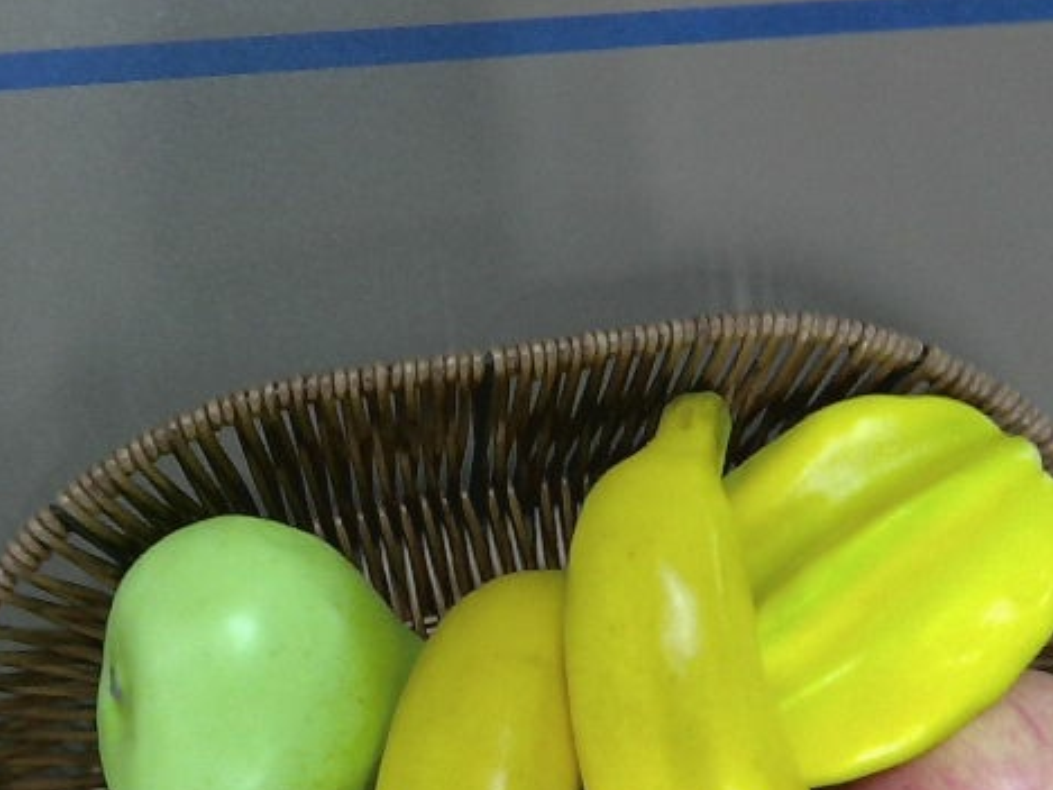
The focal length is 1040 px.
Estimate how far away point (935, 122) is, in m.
0.29
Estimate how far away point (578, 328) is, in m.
0.28
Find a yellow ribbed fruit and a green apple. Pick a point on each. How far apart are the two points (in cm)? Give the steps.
Yellow ribbed fruit: at (914, 582), depth ≈ 19.3 cm
Green apple: at (241, 696), depth ≈ 19.6 cm
Gap across the image ≈ 12.8 cm
Depth gap = 19.6 - 19.3 = 0.3 cm
Distance = √(gap across the image² + depth gap²) = √(12.8² + 0.3²) = 12.8 cm
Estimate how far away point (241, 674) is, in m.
0.20
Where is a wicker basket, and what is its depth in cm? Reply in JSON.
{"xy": [328, 425], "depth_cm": 23.9}
